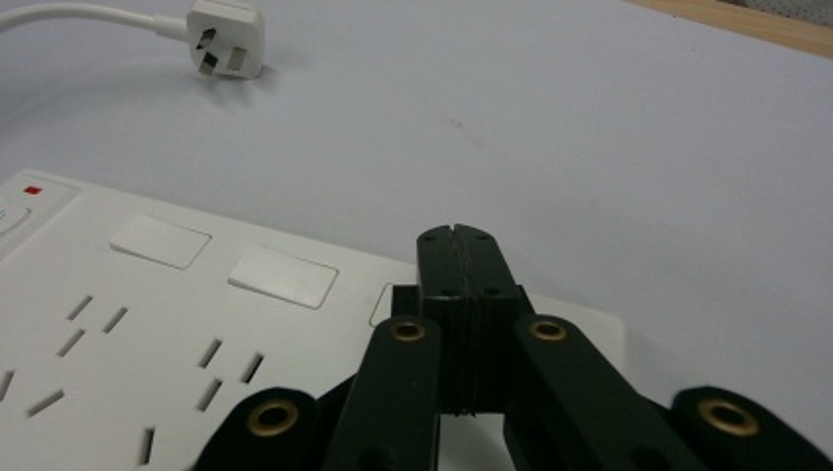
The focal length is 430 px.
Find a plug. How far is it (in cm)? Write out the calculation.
Position in the image: (224, 22)
Edge pixels: (189, 39), (262, 39)
Span in pixels = 262 - 189 = 73 px
Real span: about 3.6 cm
Distance = focal length * real span / span in pixels = 430 * 3.6 / 73 = 21.2 cm
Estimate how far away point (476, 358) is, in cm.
7.5
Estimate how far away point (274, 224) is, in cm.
16.6
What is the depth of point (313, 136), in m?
0.20
